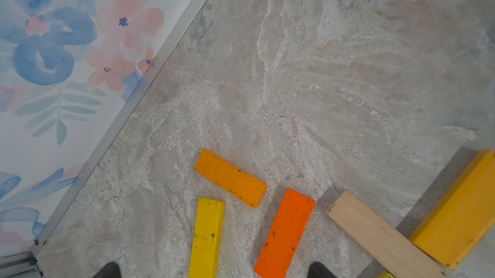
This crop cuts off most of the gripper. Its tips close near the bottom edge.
For the fingertips to be even with the yellow block located at (205, 252), the arm must advance 11 centimeters.
Ignoring sideways offset, the orange-yellow block located at (245, 187) is ahead of the fingertips along the gripper's axis by 14 centimeters.
For the fingers to line up with the bright orange block located at (293, 215), the hand should shift 8 centimeters right.
Centering the tool tip on the orange-yellow block located at (245, 187) calls for a sideways translation of 3 centimeters right.
